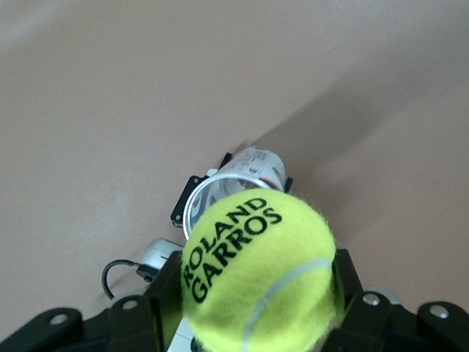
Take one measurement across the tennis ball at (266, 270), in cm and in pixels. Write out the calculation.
True span ≈ 5.5 cm
Opposite edges: (182, 270), (331, 270)
Span in pixels = 331 − 182 = 149 px
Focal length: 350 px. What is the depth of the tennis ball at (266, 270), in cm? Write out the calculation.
Distance = focal length × true span / span in pixels = 350 × 5.5 / 149 = 12.9 cm
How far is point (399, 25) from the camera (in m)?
0.43
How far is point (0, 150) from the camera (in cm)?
47.6
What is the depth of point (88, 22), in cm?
44.6
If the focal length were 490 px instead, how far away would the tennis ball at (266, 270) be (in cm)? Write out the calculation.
Distance = focal length × true span / span in pixels = 490 × 5.5 / 149 = 18.1 cm
